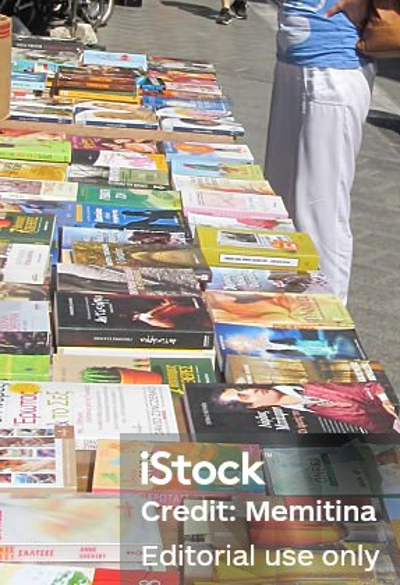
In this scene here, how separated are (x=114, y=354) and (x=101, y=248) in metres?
0.46

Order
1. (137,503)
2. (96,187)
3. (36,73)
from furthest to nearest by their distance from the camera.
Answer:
(36,73) → (96,187) → (137,503)

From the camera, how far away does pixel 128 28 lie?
401 inches

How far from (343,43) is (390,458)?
173 centimetres

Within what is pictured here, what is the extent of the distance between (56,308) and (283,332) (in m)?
0.39

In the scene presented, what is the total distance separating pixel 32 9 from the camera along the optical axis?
8.52 metres

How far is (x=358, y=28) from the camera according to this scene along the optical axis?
10.1ft

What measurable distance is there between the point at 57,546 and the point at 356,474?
0.41 metres

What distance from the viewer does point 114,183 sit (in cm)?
276

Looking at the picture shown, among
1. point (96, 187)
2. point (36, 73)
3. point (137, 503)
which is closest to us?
point (137, 503)

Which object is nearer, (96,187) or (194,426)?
(194,426)

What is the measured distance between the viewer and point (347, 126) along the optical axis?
3.15m

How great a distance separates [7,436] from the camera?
1.57 m

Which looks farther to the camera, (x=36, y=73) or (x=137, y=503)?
(x=36, y=73)

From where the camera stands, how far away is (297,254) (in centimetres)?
239

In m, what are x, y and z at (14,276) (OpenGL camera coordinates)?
(-0.33, 0.03, -2.11)

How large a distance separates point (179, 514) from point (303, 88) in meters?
1.90

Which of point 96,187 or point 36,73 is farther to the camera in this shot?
point 36,73

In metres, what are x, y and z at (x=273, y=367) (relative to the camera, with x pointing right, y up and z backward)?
(0.12, -0.12, -1.85)

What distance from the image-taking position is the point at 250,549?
141 centimetres

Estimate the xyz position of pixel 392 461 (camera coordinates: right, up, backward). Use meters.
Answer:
(0.26, -0.23, -1.59)

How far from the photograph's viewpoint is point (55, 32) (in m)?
8.79

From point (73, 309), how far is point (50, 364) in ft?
0.56
